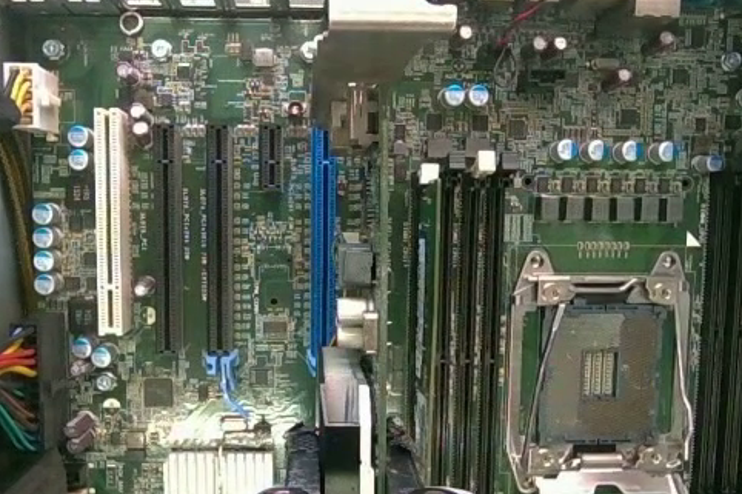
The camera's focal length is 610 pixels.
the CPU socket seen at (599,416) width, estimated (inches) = 3
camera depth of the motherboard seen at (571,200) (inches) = 9
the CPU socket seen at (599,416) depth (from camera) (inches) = 10
